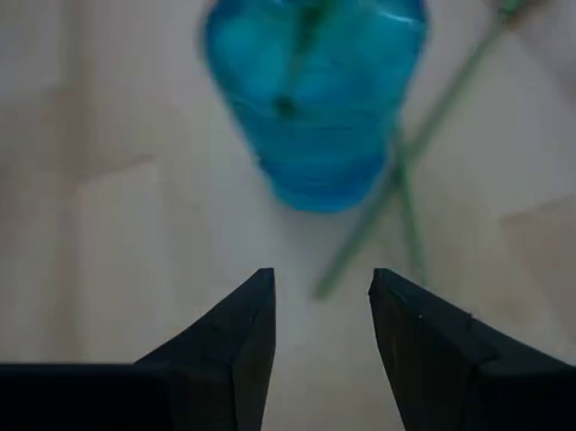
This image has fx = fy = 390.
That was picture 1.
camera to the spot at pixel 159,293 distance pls 7 inches
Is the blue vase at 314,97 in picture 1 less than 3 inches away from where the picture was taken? no
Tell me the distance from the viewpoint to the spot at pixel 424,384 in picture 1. 3 inches
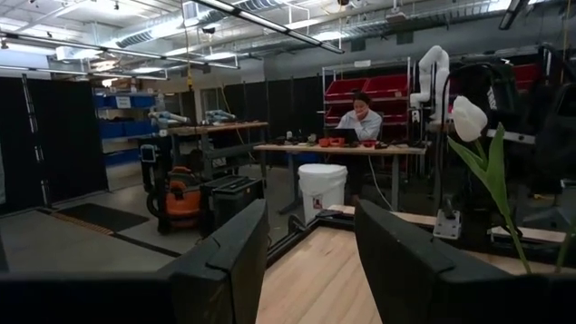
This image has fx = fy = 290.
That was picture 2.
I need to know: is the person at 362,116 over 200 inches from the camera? no
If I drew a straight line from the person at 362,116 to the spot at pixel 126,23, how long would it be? 168 inches
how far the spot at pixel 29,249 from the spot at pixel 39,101 80 inches
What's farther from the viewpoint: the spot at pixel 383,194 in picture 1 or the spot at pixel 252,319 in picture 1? the spot at pixel 383,194 in picture 1
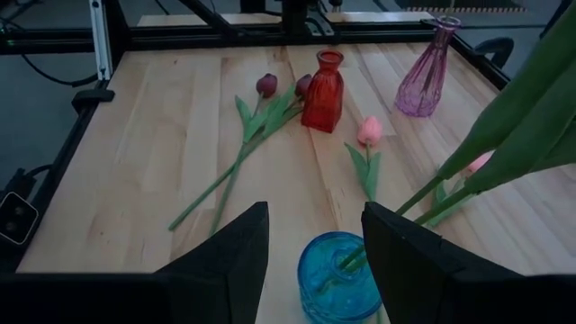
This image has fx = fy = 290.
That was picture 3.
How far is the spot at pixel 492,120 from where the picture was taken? 5 inches
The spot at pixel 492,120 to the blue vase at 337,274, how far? 6 inches
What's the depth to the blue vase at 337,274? 8 inches
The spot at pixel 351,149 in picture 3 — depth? 16 inches
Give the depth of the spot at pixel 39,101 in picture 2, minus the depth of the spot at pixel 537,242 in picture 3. 132 inches
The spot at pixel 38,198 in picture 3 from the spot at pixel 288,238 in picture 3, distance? 12 inches
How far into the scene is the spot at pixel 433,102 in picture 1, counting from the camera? 8 inches
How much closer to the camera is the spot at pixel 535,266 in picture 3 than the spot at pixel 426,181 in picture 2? 119 inches
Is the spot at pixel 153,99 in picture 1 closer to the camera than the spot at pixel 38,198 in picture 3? yes
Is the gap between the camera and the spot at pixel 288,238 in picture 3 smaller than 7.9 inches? no
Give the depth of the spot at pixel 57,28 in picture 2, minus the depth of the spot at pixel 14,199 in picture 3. 171 inches
